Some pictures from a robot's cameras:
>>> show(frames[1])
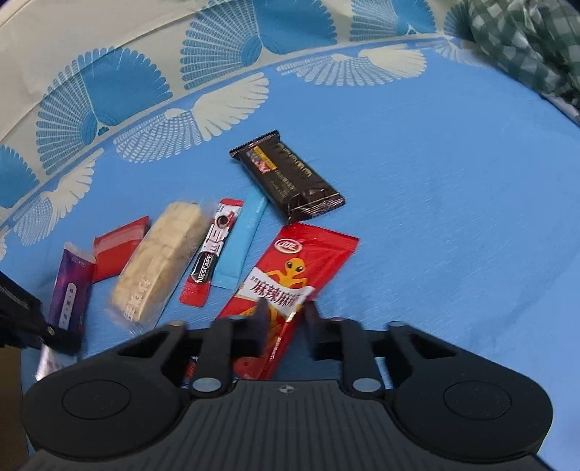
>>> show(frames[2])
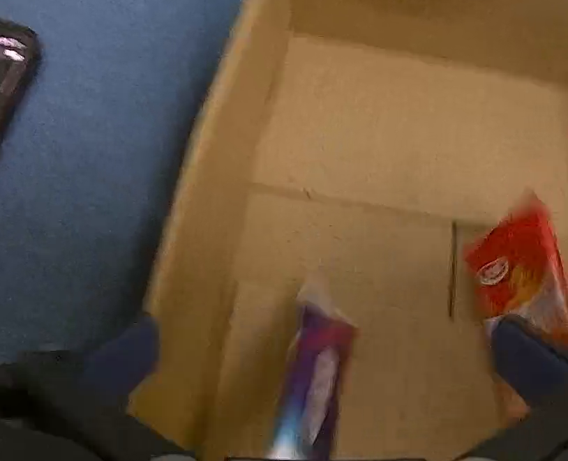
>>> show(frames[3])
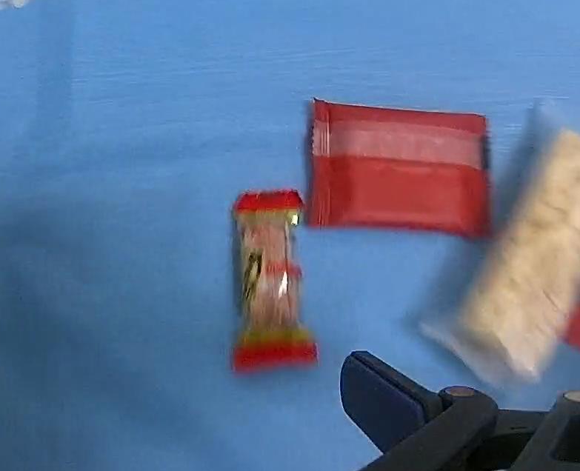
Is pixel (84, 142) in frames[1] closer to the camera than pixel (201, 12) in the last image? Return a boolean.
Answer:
False
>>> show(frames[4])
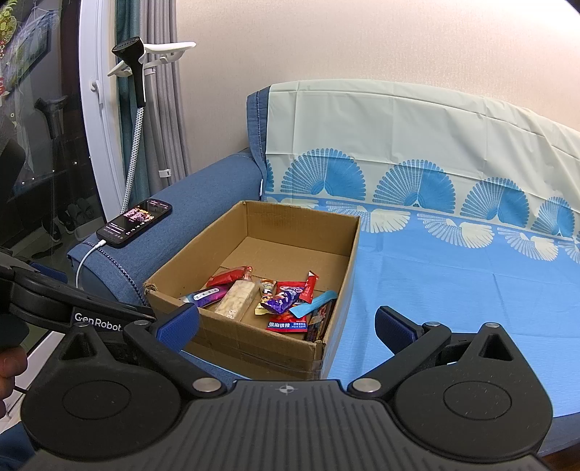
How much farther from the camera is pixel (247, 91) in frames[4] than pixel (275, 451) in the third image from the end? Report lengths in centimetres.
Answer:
74.9 cm.
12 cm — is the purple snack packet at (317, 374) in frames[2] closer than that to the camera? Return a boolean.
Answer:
False
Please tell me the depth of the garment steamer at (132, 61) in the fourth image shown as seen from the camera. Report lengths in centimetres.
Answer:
~64.7 cm.
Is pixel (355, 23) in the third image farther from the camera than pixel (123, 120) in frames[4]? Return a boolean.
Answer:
False
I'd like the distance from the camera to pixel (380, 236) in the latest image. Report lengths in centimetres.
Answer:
~74.0 cm.
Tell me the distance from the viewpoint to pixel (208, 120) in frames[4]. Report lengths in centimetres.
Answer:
~109.7 cm.
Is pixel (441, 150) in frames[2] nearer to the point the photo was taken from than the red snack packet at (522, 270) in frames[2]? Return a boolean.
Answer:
False
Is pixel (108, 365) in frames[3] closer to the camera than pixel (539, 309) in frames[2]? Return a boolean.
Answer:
True
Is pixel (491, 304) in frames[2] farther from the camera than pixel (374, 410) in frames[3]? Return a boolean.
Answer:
True
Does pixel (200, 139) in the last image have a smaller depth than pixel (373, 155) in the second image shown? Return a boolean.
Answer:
False
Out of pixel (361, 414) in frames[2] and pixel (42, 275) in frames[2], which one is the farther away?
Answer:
Pixel (361, 414) in frames[2].
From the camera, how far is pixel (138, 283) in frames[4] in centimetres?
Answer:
~40.4 cm.
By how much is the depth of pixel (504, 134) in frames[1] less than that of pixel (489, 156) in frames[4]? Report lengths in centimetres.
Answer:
43.4 cm.
